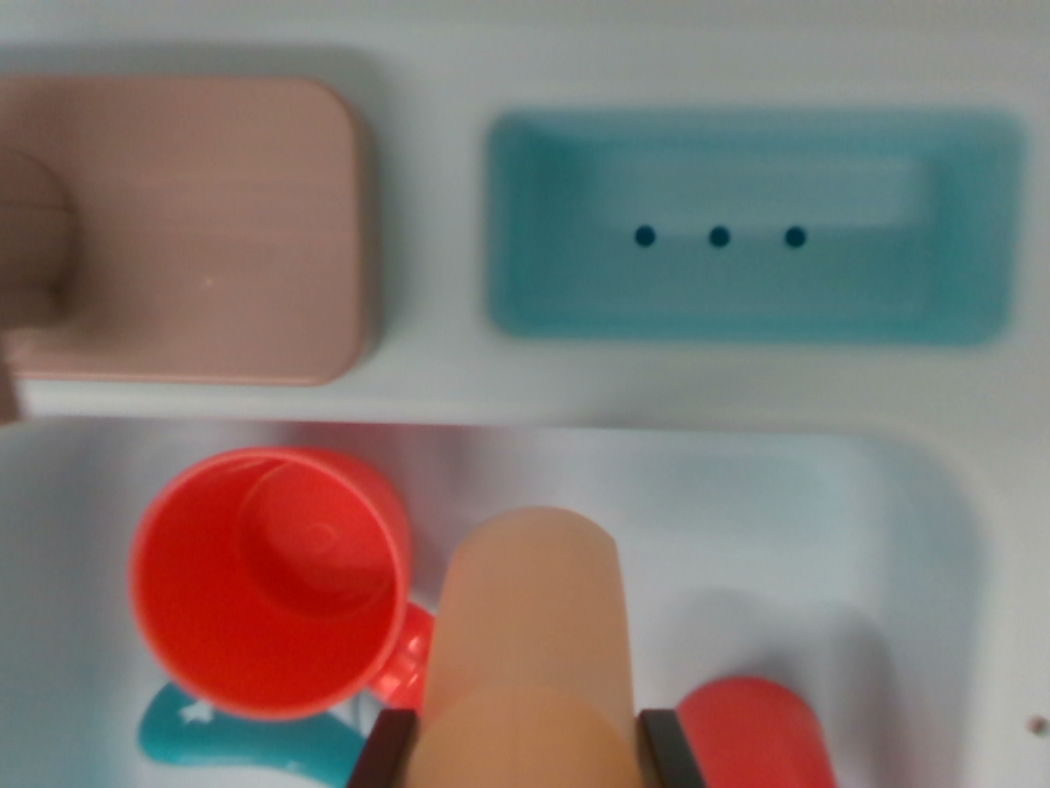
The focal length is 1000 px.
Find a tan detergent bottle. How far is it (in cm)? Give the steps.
Position in the image: (534, 632)
Edge pixels: (432, 647), (629, 647)
Size in pixels = 629 − 432 = 197 px
Physical size ≈ 2.9 cm
Depth = focal length × physical size / size in pixels = 1000 × 2.9 / 197 = 14.7 cm
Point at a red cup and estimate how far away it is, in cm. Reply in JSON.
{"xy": [271, 583], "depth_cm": 24.7}
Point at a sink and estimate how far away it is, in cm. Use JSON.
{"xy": [919, 542], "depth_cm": 21.5}
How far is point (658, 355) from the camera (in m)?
0.181
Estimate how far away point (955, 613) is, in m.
0.198
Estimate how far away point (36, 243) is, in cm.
15.5
